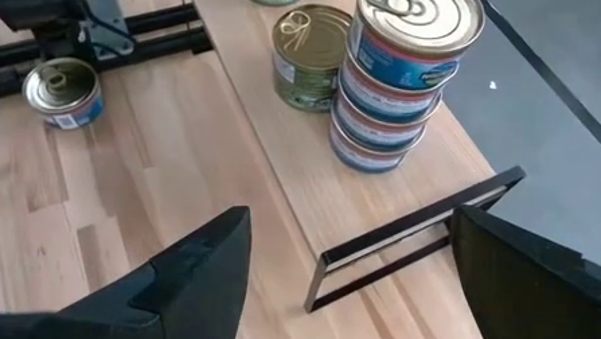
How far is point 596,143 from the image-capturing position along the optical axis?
173.7 centimetres

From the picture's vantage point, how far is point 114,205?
52.7 cm

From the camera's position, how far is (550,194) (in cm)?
160.2

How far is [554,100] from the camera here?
1.834m

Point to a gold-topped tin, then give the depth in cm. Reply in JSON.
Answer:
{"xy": [311, 54], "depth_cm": 39.1}

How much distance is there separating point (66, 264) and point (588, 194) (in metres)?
1.757

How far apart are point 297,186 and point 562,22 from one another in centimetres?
227.6

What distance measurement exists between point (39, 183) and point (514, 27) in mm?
2148

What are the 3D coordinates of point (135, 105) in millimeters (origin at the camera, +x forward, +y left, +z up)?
(597, 224, 87)

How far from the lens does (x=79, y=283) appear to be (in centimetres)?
48.2

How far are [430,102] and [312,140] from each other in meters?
0.131

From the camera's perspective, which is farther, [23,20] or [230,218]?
[23,20]

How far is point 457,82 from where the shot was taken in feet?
6.017

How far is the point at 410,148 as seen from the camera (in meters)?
0.392

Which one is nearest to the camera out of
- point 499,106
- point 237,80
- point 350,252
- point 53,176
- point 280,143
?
point 350,252

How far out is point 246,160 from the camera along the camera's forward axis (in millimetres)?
570

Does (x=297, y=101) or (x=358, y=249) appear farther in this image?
(x=297, y=101)

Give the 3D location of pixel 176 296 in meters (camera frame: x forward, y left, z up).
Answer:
(0.064, 0.018, -0.018)
